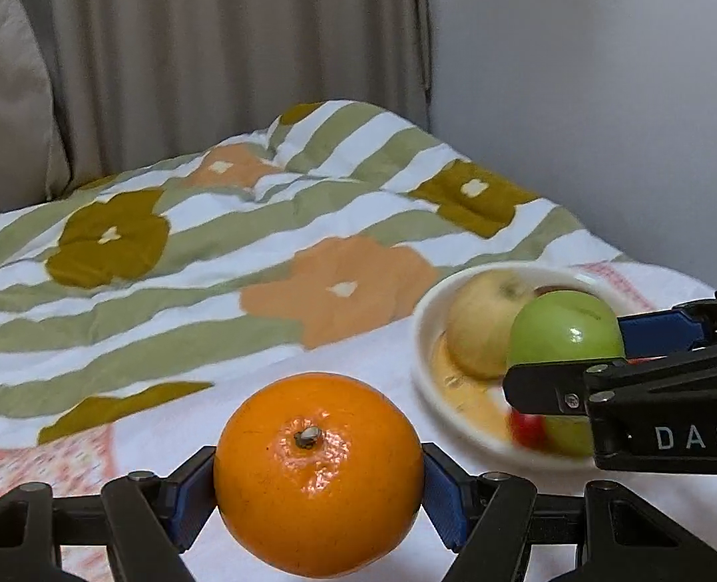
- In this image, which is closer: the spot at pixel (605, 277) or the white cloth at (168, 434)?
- the white cloth at (168, 434)
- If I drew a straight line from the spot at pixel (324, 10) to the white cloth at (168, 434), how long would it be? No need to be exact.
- about 128 cm
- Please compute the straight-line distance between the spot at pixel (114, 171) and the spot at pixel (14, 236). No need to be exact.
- about 36 cm
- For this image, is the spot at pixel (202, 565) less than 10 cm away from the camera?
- nope
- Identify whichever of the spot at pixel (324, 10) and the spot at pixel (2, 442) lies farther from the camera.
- the spot at pixel (324, 10)
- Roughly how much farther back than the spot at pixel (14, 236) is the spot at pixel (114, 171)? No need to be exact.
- about 29 cm
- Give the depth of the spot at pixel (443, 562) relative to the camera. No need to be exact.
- about 24 cm
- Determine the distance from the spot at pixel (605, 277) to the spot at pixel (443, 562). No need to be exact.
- about 32 cm
